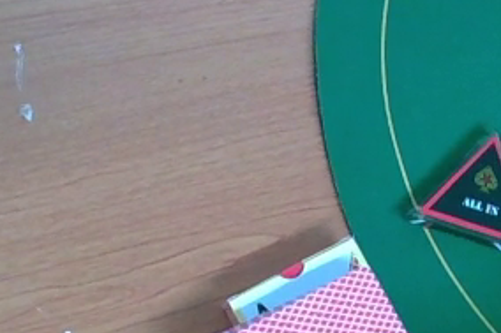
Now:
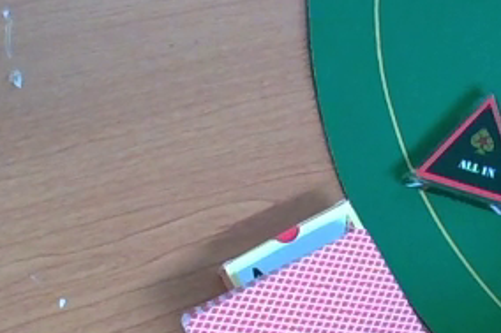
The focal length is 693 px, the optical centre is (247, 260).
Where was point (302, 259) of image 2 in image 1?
[306, 296]
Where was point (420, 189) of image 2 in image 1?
[424, 226]
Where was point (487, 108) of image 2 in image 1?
[491, 146]
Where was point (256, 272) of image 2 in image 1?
[261, 307]
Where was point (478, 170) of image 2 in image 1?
[482, 207]
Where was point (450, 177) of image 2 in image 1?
[454, 214]
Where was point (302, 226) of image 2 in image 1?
[307, 262]
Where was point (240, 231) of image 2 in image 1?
[245, 266]
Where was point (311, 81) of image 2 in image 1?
[317, 118]
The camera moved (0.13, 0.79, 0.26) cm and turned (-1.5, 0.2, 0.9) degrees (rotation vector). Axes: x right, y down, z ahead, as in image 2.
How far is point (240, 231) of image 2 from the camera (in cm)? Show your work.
Same point in image 1: (245, 266)
Lens distortion: small
Without the rotation = (245, 266) rotated by (1.5, -0.2, -0.9) degrees = (243, 248)
Shift in y = 248 - 231 = 17 px
Pixels from centre = 248 - 260 = -12 px
Depth = (focal length × move down - pixels from centre × move ahead) / shift = (693 × 0.79 - (-12) × 0.26) / 17 = (547.47 - (-3.12)) / 17 = 550.59 / 17 = 32.4 cm
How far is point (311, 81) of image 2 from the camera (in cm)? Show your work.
Same point in image 1: (317, 118)
Lens distortion: small
Without the rotation = (317, 118) rotated by (1.5, -0.2, -0.9) degrees = (313, 98)
Shift in y = 98 - 81 = 17 px
Pixels from centre = 98 - 260 = -162 px
Depth = (focal length × move down - pixels from centre × move ahead) / shift = (693 × 0.79 - (-162) × 0.26) / 17 = (547.47 - (-42.12)) / 17 = 589.59 / 17 = 34.7 cm
